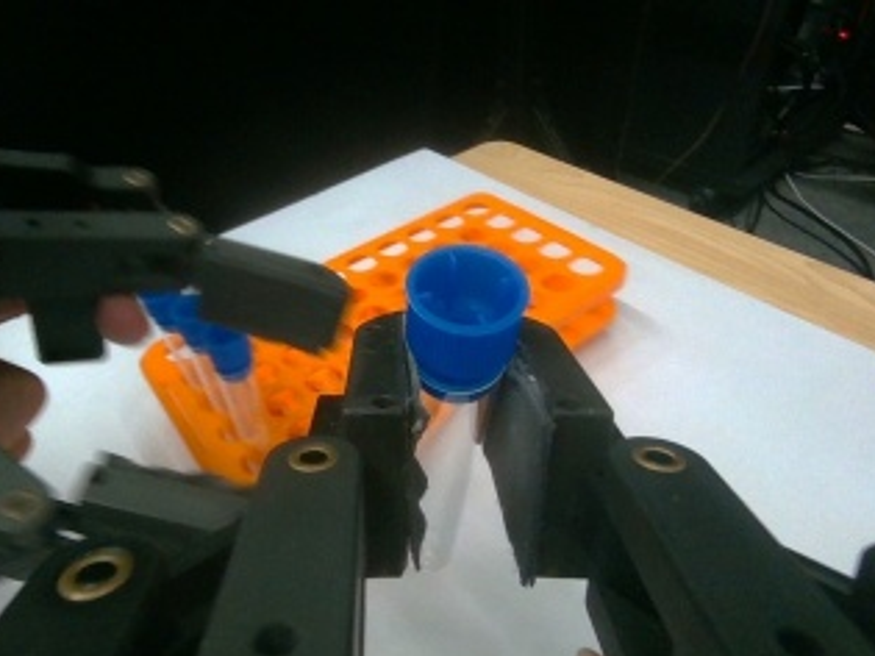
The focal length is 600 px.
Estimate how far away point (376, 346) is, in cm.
9.2
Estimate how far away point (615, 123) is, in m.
1.444
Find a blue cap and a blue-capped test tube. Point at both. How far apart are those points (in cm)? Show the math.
Blue cap: at (468, 284), depth ≈ 8.4 cm
Blue-capped test tube: at (229, 348), depth ≈ 20.8 cm
Gap across the image ≈ 6.7 cm
Depth gap = 20.8 - 8.4 = 12.4 cm
Straight-line distance = sqrt(gap across the image^2 + depth gap^2) = sqrt(6.7^2 + 12.4^2) = 14.1 cm
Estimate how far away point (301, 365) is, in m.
0.294
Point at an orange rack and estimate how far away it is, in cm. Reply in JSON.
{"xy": [470, 218], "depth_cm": 38.4}
